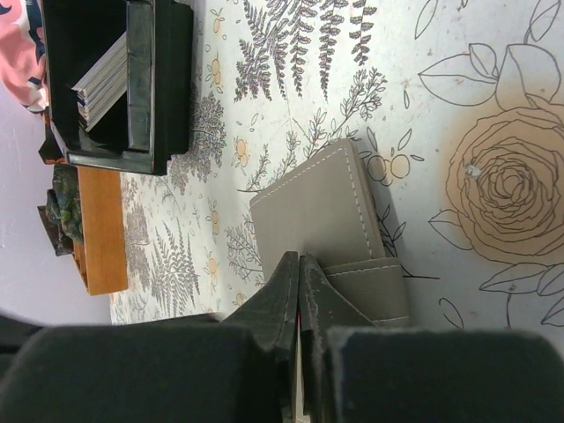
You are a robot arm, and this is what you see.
Out of pixel (448,60) and pixel (278,45), which is closer in? pixel (448,60)
From this vantage point, how far off is pixel (414,181) (cm)? Digits only. 12.2
Is pixel (299,313) more than 20 cm from where the picture was taken? No.
